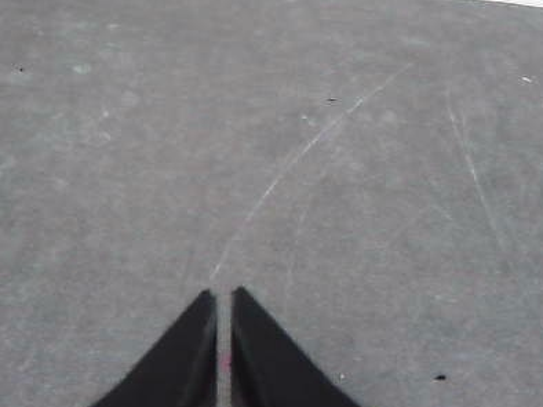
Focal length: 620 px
Can you tell me which is farther away, the point at (x=150, y=164) or the point at (x=149, y=335)?
Answer:
The point at (x=150, y=164)
What depth would a depth sensor at the camera report for the point at (x=277, y=200)? I need it in m.
Answer:
About 0.352 m
Need the closer of the point at (x=294, y=131) and the point at (x=392, y=36) to the camera.
Answer:
The point at (x=294, y=131)
Let me know the depth of the point at (x=505, y=340). I need it in m.
Answer:
About 0.302 m
Is the point at (x=309, y=297) out past 0.7 m from the camera? Answer yes or no.
Answer:
No
How far from the point at (x=294, y=131) is the point at (x=505, y=340)? I need it in m.
Answer:
About 0.184 m
